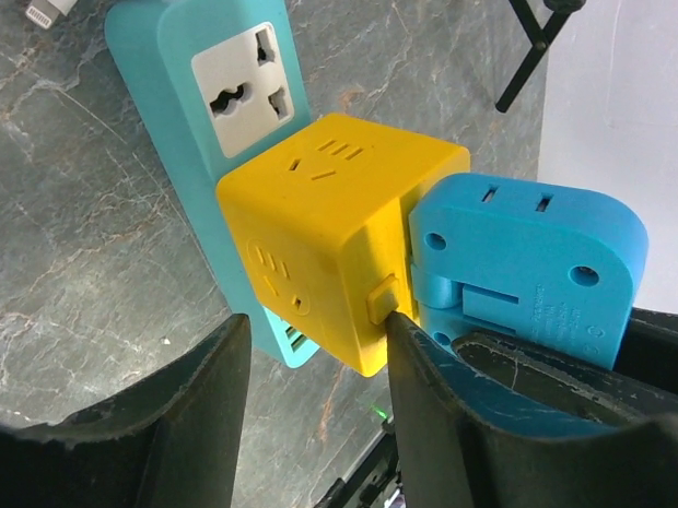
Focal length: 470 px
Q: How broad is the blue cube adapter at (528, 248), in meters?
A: 0.054 m
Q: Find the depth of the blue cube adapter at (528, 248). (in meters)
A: It's about 0.109 m away.
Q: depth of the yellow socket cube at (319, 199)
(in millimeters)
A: It's 133 mm away.
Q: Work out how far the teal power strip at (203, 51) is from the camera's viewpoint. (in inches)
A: Depth: 5.4 in.
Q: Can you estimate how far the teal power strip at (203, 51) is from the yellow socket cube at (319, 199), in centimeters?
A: I'd say 5.6 cm.
